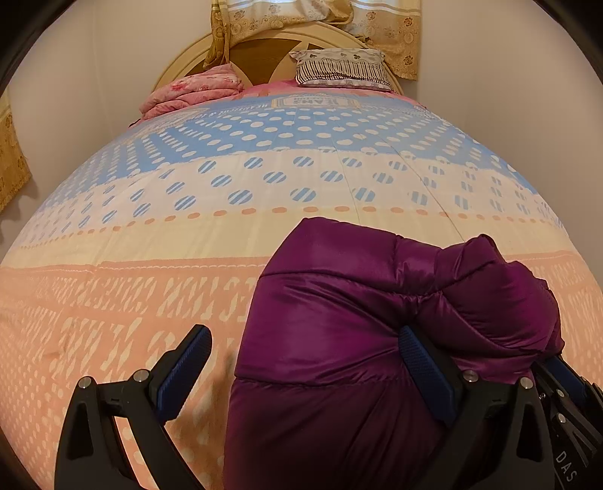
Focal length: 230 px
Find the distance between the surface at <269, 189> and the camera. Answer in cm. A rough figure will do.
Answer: 28 centimetres
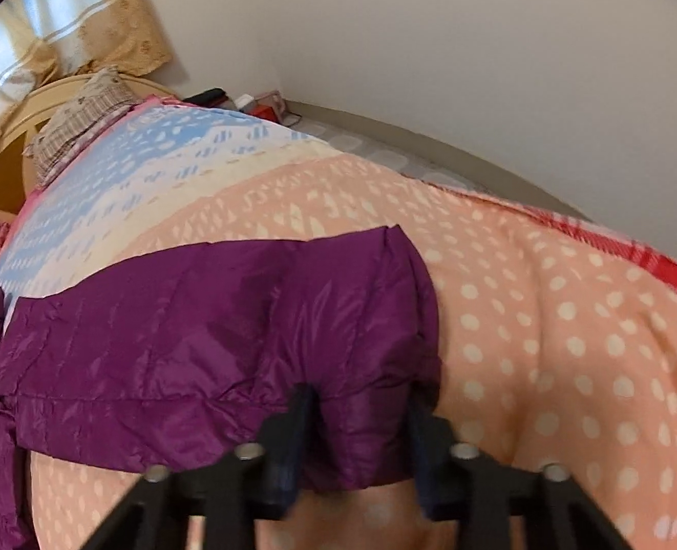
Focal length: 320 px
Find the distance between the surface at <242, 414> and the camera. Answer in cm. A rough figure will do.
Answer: 11 centimetres
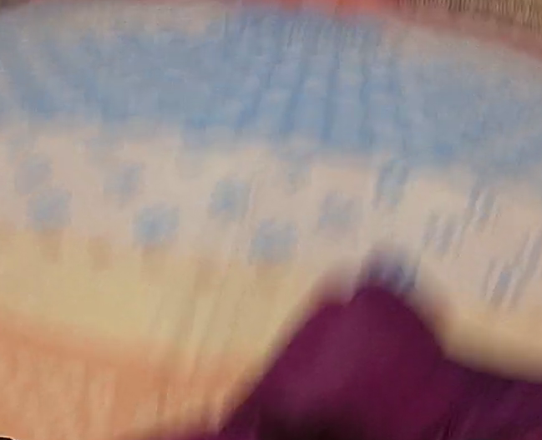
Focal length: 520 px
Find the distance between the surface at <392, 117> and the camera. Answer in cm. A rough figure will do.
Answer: 52 centimetres
